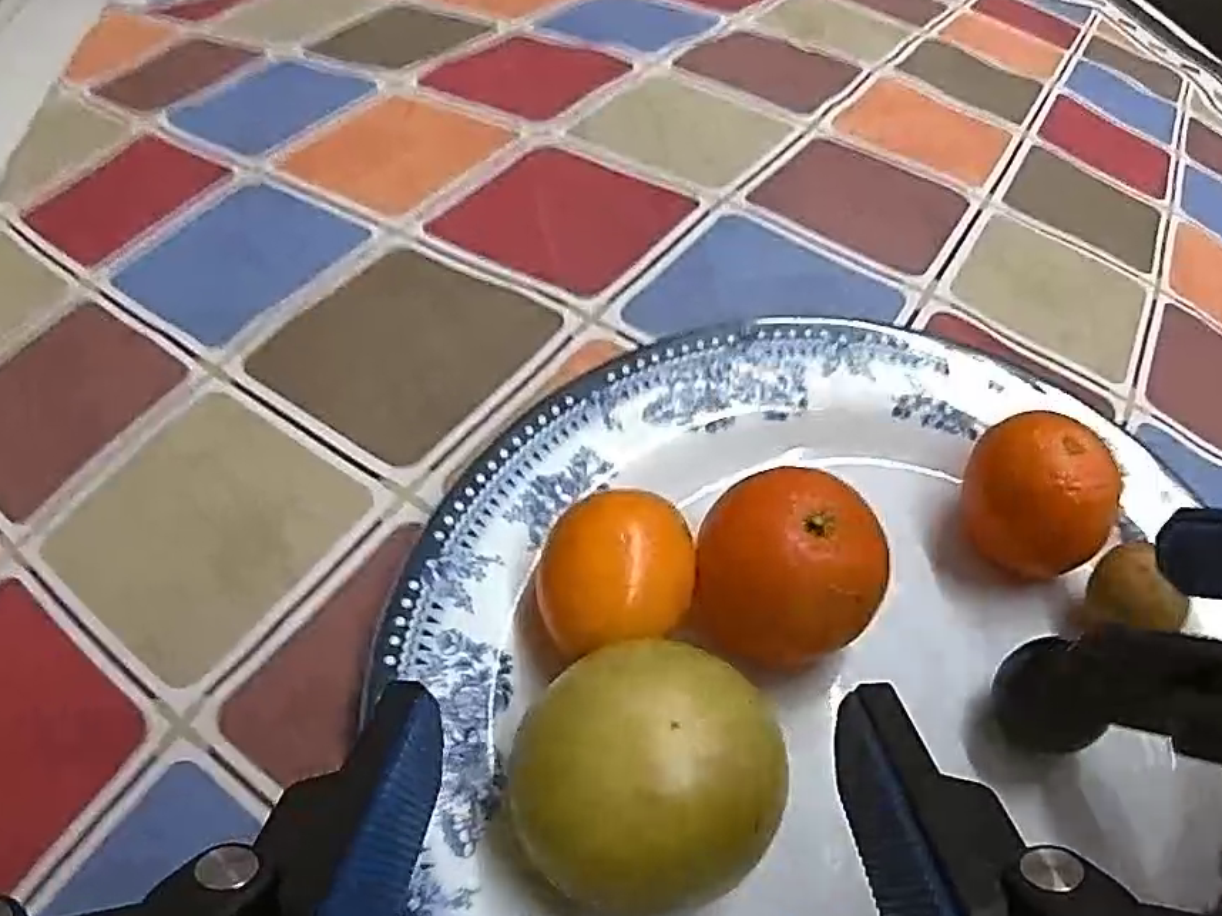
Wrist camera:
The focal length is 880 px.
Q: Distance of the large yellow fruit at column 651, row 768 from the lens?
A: About 5.0 in.
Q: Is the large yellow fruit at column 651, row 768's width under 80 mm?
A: yes
